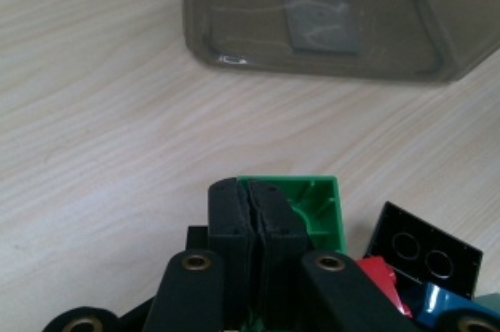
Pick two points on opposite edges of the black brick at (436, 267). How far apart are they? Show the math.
Physical size ~ 4.8 cm
Edges: (374, 235), (473, 287)
Apparent size = sqrt((473 - 374)**2 + (287 - 235)**2) = 112 px
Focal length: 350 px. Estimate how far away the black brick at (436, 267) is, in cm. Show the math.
Depth = focal length * physical size / apparent size = 350 * 4.8 / 112 = 15.0 cm
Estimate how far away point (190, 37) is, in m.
0.234
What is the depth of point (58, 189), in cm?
17.9
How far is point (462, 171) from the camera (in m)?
0.209
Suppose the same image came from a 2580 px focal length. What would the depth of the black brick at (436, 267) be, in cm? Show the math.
Depth = focal length * physical size / apparent size = 2580 * 4.8 / 112 = 110.6 cm
